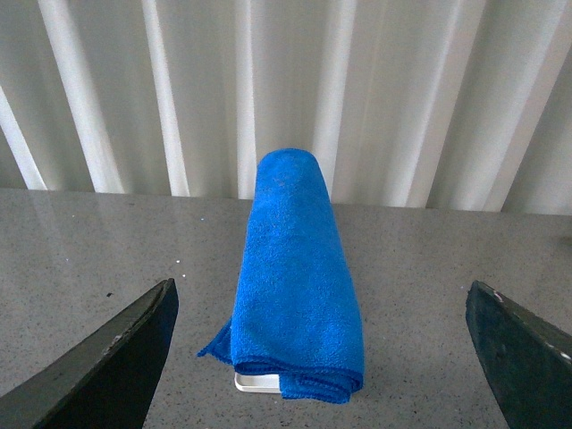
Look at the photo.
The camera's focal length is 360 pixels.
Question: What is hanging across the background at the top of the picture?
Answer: A pale curtain

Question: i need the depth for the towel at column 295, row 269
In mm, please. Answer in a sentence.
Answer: The image puts the towel at column 295, row 269 at a depth of 351 mm.

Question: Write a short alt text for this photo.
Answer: Blue cloth draped over an object between gripper fingers

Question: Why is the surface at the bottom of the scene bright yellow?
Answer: The surface isn't yellow; it's grey.

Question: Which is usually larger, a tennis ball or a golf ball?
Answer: A tennis ball

